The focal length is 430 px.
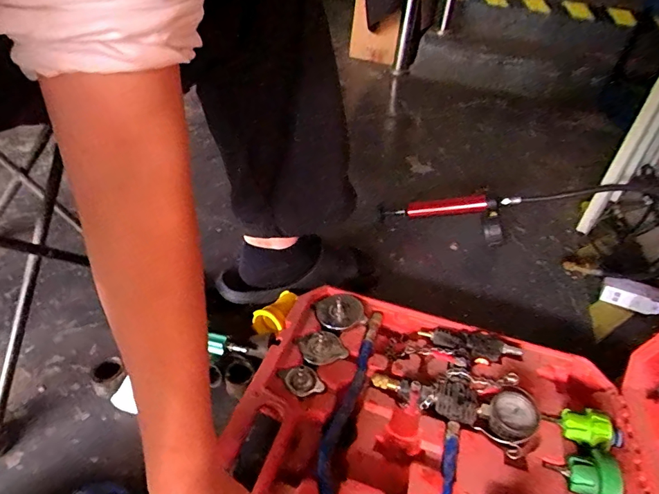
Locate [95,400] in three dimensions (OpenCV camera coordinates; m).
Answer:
(-0.294, 0.194, 0.545)

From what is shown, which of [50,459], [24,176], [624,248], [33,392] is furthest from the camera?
[624,248]

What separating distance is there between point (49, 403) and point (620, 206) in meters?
1.13

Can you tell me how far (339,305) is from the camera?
637 mm

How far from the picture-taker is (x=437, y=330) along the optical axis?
631mm

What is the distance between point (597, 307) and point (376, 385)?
18.54 inches

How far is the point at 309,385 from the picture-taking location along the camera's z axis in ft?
1.78

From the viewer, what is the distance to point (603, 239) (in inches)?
34.83

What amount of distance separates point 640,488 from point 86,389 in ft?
2.17

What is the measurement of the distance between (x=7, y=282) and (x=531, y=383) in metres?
0.81

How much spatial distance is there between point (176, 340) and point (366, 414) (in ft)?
0.98

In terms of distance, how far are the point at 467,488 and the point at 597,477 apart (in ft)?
0.46

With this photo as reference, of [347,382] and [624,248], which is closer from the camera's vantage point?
[347,382]

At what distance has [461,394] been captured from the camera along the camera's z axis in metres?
0.55

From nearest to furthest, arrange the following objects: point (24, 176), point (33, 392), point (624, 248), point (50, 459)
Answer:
point (50, 459) < point (33, 392) < point (24, 176) < point (624, 248)

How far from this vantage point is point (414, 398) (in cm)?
54.2

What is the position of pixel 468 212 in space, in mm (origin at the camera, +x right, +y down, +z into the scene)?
(276, -70, 861)

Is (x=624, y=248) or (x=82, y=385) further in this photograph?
(x=624, y=248)

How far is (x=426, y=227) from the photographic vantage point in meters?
0.93

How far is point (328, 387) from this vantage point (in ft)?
1.79

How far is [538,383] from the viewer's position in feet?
1.90

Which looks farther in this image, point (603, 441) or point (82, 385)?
point (82, 385)

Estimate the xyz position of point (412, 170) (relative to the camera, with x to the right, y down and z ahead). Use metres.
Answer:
(0.217, -0.201, 1.136)
